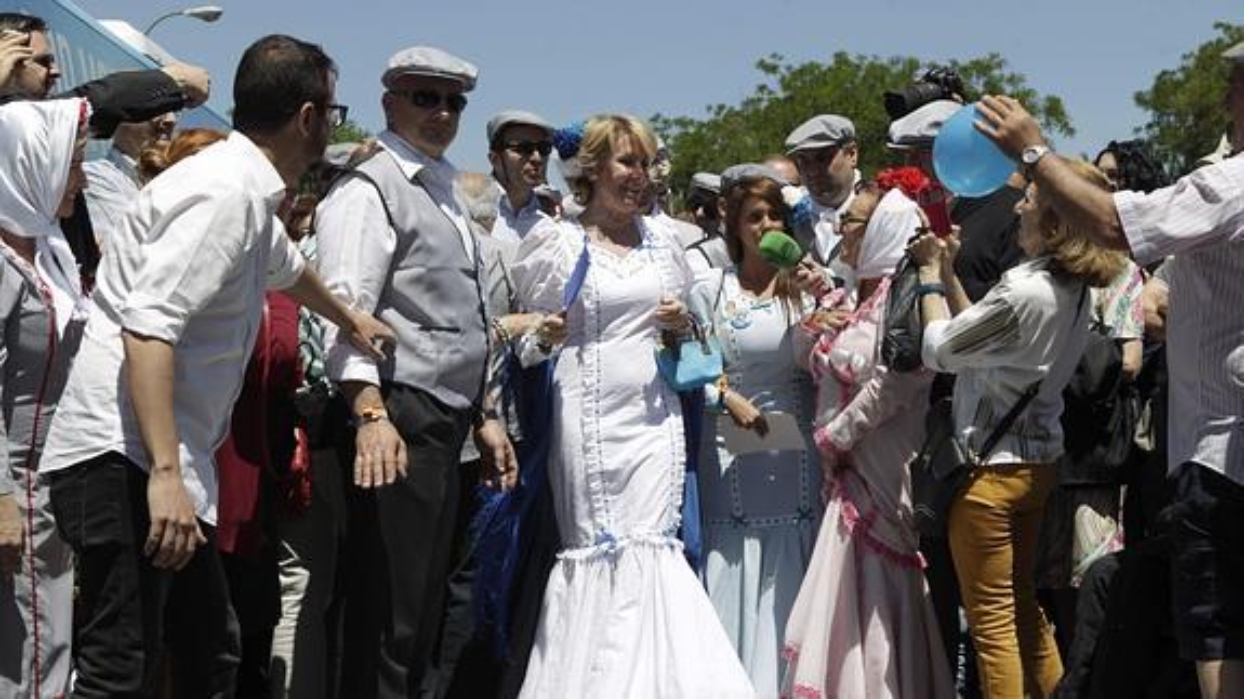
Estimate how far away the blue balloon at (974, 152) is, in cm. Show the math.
Endpoints: (943, 121), (994, 192)
Actual size ≈ 23.8 cm
Size in pixels = √((994 − 943)² + (192 − 121)²) = 87 px
Focal length ≈ 1740 px
Depth = focal length × actual size ÷ size in pixels = 1740 × 23.8 ÷ 87 = 476.0 cm
